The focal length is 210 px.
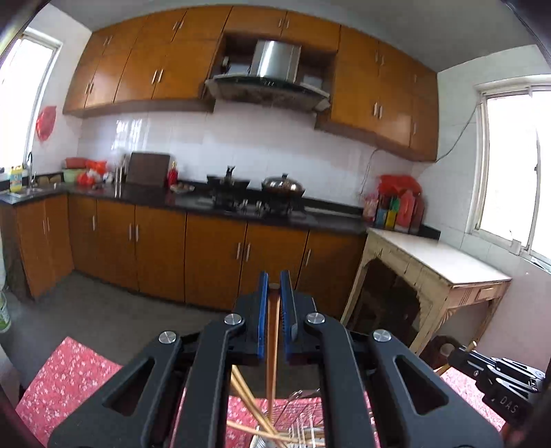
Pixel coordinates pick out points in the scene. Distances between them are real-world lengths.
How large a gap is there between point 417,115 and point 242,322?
2013 millimetres

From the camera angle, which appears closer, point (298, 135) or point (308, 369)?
point (308, 369)

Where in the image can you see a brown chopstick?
(274, 321)

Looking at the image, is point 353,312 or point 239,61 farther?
point 239,61

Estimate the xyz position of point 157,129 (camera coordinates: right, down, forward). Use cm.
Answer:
(-104.7, -84.3, 155.1)

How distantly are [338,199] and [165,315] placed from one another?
5.515ft

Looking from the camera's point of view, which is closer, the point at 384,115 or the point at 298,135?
the point at 384,115

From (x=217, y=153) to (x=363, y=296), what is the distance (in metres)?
1.53

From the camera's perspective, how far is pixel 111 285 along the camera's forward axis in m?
1.29

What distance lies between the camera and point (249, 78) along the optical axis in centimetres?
113.0

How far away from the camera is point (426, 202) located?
5.252 ft

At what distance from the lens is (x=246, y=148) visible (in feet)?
5.47

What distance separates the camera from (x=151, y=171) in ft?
5.12

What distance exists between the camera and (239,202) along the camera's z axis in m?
1.42

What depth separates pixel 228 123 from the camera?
1.61m

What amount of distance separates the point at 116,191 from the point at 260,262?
3.995 feet

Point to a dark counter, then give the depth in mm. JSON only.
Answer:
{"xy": [193, 203], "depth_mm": 1271}

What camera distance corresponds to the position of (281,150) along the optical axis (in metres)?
1.70

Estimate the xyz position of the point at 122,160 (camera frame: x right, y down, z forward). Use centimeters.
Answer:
(-139.2, -58.0, 151.0)
